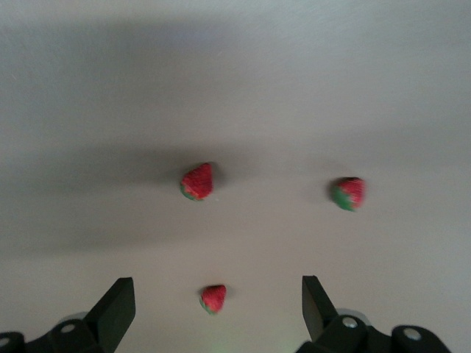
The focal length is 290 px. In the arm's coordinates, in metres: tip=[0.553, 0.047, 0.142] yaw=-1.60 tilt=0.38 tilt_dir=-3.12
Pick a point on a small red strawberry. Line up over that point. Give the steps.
Small red strawberry: pixel (196, 182)
Going straight down, the gripper lands at: (222, 166)
Offset right in the image ≈ -0.024 m
Offset up in the image ≈ -0.006 m
Image right, in the arm's axes = (cos(yaw), sin(yaw)) = (cos(-1.60), sin(-1.60)) = (-0.029, -1.000)
Image up, in the arm's axes = (-sin(yaw), cos(yaw)) = (1.000, -0.029)
Move = offset right × image right + offset up × image up = -0.024 × (-0.029, -1.000) + (-0.006) × (1.000, -0.029) = (-0.005, 0.024) m
Target = tip + move = (0.553, 0.047) + (-0.005, 0.024) = (0.548, 0.071) m
Length of the move = √((-0.005)² + 0.024²) = 0.025 m
Lined up before the move (within 0.02 m)? 0.025 ≥ 0.02, so no
